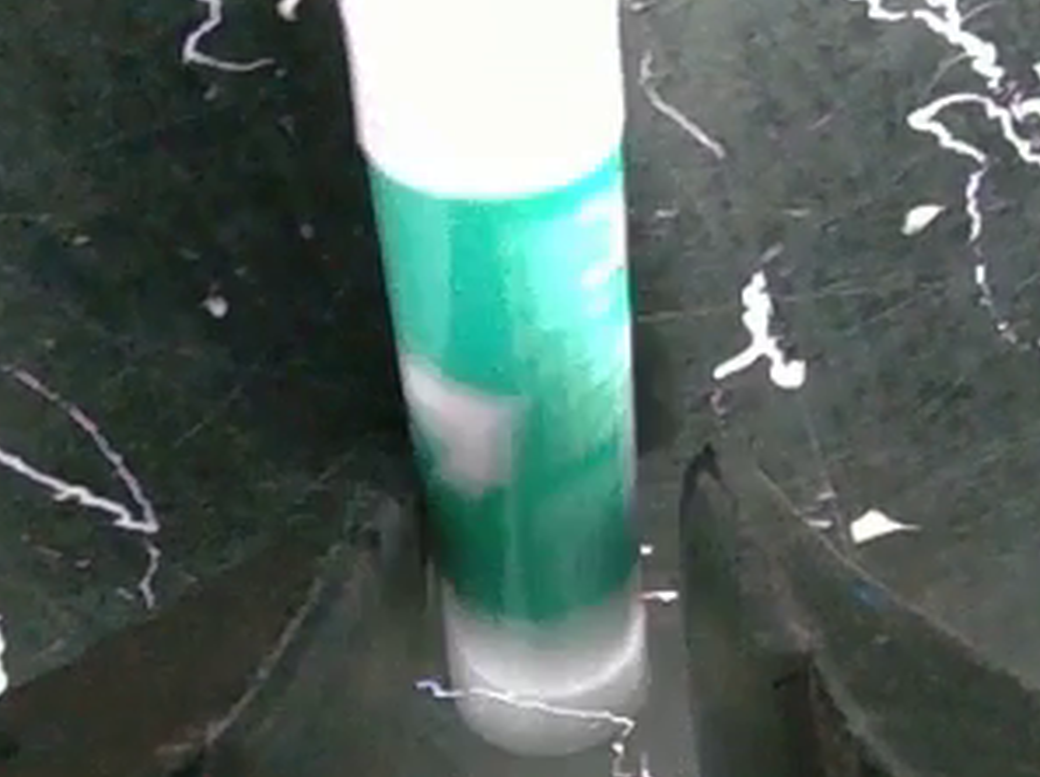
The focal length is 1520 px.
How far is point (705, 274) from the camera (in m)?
0.146
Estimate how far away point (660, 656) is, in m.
0.179
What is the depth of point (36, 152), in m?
0.120
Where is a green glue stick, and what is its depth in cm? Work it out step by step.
Position in the image: (502, 274)
Endpoints: (384, 267), (625, 255)
Size in the image = √((625 − 384)² + (267 − 255)²) = 241 px
Actual size ≈ 2.0 cm
Distance from the camera = focal length × actual size ÷ size in the image = 1520 × 2.0 ÷ 241 = 12.6 cm
